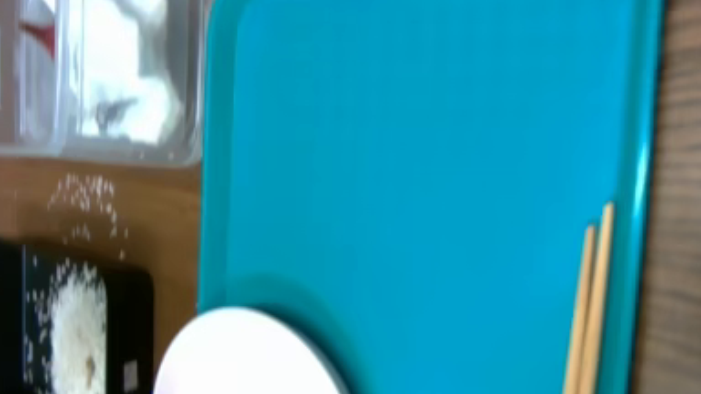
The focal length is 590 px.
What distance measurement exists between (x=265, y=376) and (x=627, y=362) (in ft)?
0.787

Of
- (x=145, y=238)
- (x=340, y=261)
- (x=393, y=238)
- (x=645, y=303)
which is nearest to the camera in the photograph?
(x=645, y=303)

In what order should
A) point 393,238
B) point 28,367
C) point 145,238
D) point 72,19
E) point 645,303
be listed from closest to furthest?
point 645,303 → point 393,238 → point 72,19 → point 145,238 → point 28,367

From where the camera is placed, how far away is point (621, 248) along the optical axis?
0.245 m

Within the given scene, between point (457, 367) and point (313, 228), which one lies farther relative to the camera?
point (313, 228)

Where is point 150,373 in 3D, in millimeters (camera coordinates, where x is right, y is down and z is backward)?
(-165, 147, -503)

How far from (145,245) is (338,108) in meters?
0.242

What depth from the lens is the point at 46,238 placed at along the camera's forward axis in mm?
638

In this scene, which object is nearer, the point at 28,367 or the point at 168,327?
the point at 168,327

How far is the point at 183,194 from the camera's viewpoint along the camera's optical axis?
1.569 feet

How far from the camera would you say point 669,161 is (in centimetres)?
24.4

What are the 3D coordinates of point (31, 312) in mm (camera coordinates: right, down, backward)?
(-338, 125, -660)

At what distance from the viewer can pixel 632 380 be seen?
0.253m

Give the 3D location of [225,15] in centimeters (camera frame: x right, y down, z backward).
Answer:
(-8.5, -12.5, -42.4)

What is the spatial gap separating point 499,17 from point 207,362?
0.301 m

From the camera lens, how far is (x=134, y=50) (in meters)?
0.455

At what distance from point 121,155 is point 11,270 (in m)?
0.263

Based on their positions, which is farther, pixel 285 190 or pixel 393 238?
pixel 285 190

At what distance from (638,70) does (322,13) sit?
0.204 meters

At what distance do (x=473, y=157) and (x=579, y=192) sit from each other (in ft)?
0.195

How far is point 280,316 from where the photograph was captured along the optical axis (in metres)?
0.403

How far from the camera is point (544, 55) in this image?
279 mm

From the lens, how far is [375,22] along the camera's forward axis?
34.9cm
